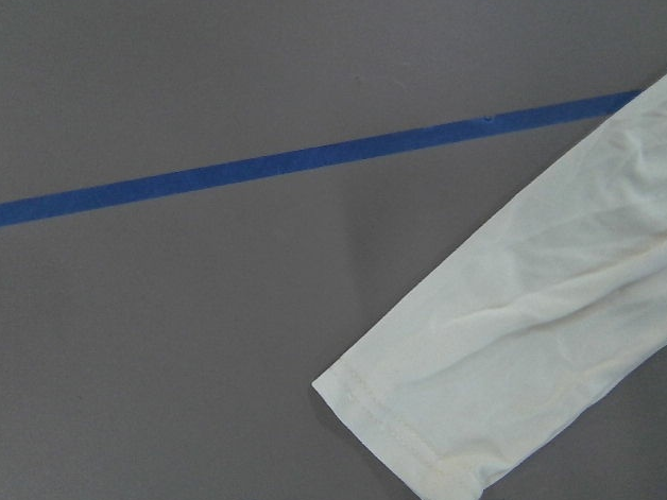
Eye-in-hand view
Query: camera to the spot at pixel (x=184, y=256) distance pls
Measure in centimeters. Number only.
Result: 22.4
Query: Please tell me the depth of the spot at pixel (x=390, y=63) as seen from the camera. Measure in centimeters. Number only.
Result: 23.8
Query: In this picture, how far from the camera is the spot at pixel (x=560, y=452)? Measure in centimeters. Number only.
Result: 24.8
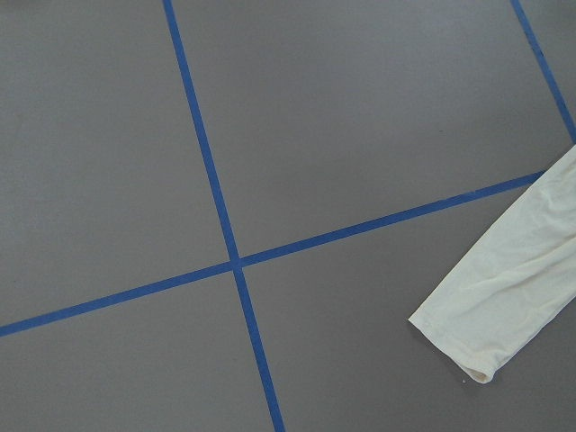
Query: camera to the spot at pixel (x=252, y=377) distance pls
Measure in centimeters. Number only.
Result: 41.5
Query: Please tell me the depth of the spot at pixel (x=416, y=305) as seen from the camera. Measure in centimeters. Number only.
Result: 43.0
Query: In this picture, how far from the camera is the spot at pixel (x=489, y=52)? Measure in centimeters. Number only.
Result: 48.5
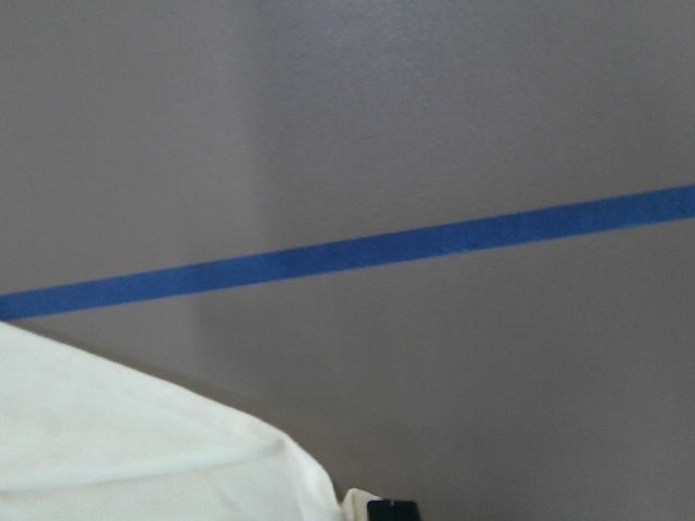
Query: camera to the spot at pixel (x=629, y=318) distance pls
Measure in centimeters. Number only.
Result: 15.7
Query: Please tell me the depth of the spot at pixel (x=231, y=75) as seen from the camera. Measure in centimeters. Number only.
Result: 17.2
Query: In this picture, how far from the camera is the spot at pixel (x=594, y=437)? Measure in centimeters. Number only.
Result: 16.0
